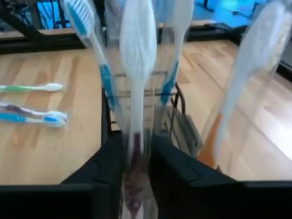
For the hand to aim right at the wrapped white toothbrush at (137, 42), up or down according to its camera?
up
